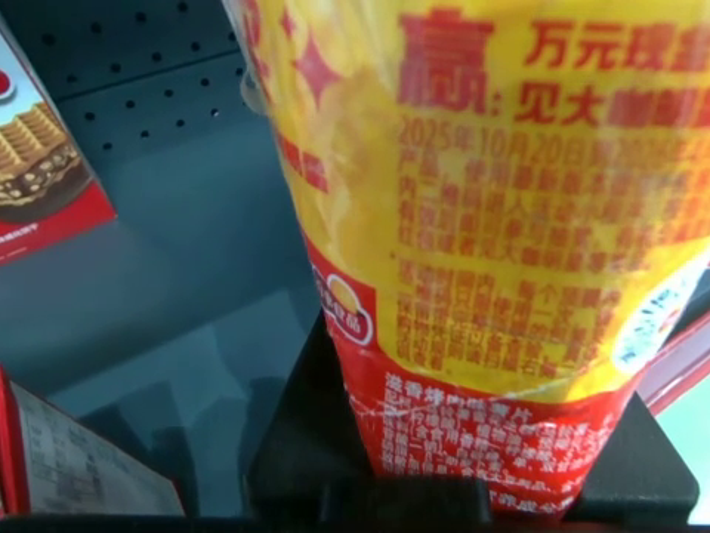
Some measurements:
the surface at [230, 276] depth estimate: 28.7 cm.
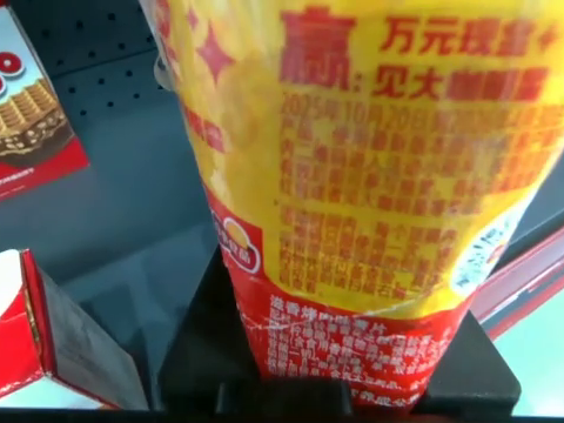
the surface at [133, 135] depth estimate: 33.8 cm.
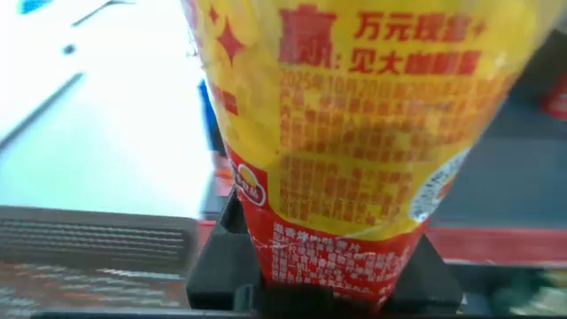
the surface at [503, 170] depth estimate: 36.9 cm.
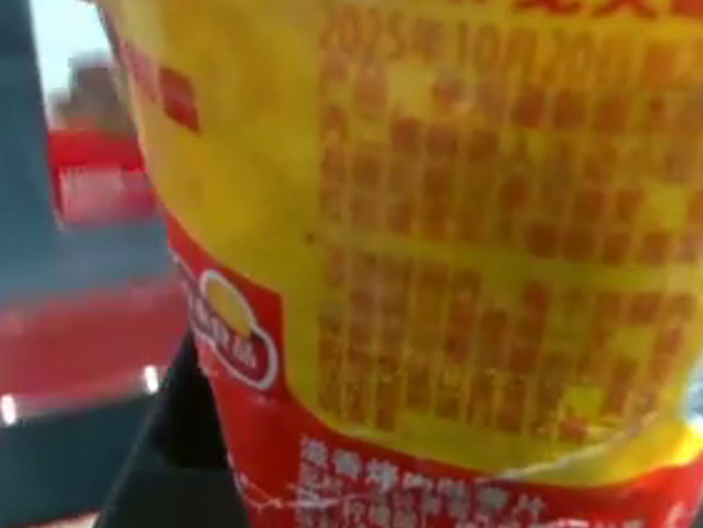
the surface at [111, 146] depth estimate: 27.5 cm.
